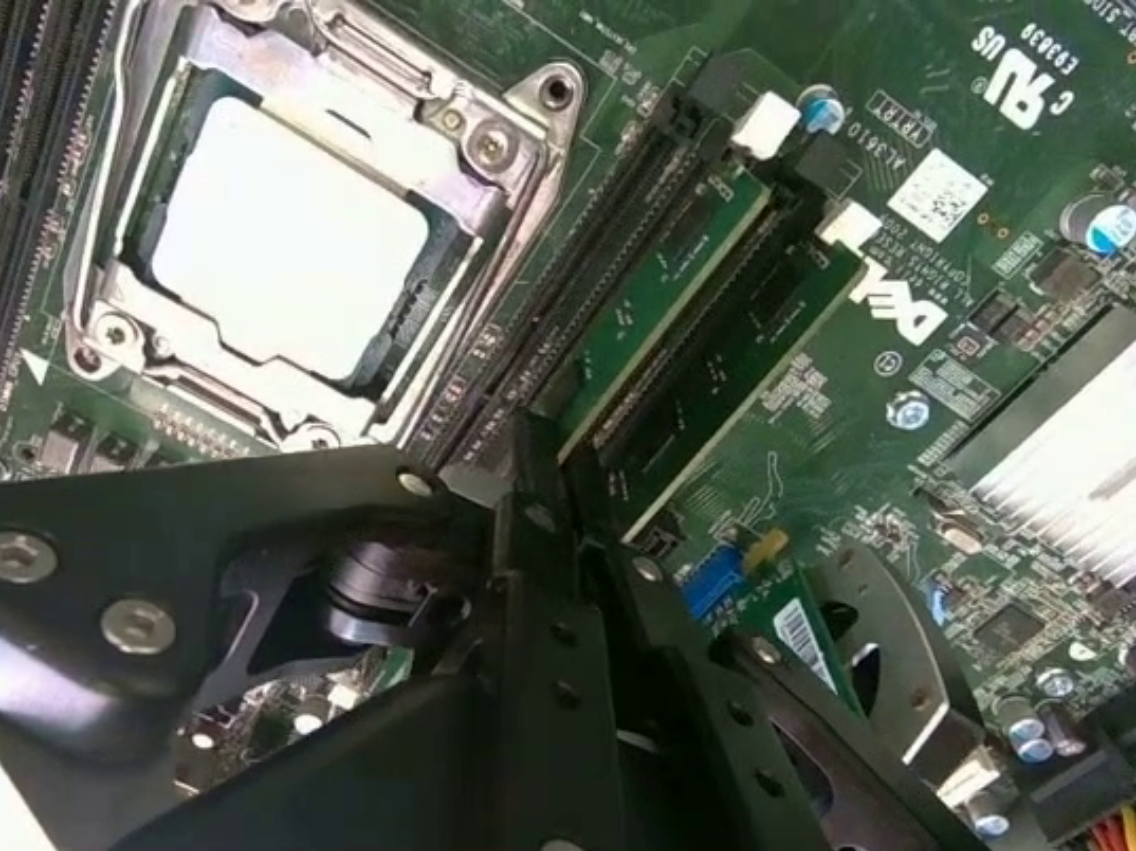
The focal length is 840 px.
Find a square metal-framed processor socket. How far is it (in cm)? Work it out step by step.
Position in the image: (318, 202)
Opposite edges: (100, 163), (507, 280)
Apparent span = √((507 − 100)² + (280 − 163)²) = 423 px
Real span ≈ 7.8 cm
Distance from the camera = focal length × real span / apparent span = 840 × 7.8 / 423 = 15.5 cm
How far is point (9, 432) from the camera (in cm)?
18.9
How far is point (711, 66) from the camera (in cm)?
12.4
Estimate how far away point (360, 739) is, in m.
0.078
